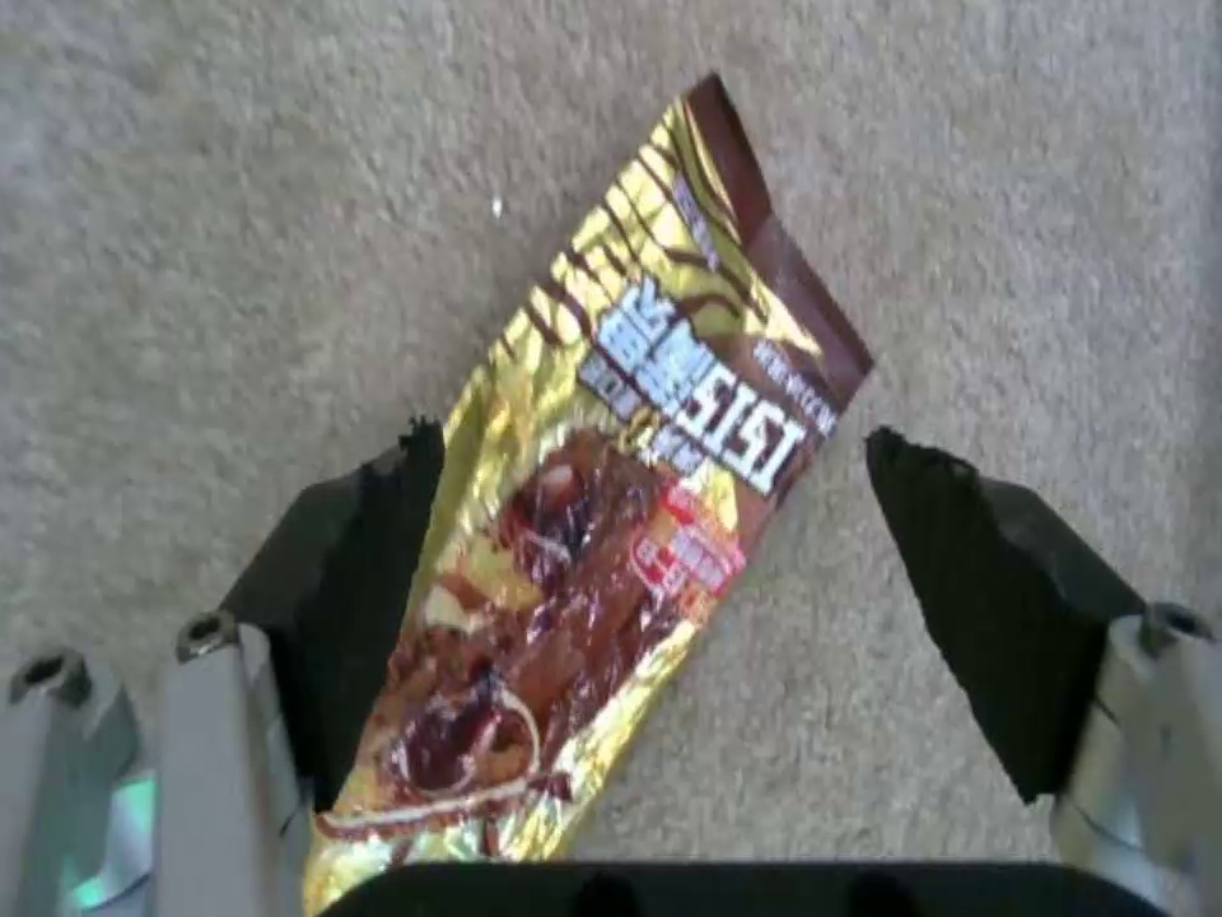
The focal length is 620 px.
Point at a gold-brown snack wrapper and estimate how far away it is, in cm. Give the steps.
Position in the image: (611, 510)
Opposite edges: (447, 455), (707, 623)
Size in the image = √((707 - 447)² + (623 - 455)²) = 310 px
Physical size ≈ 6.7 cm
Distance from the camera = focal length × physical size / size in the image = 620 × 6.7 / 310 = 13.4 cm
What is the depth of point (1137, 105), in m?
0.20
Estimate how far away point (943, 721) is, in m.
0.18
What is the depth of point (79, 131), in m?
0.12
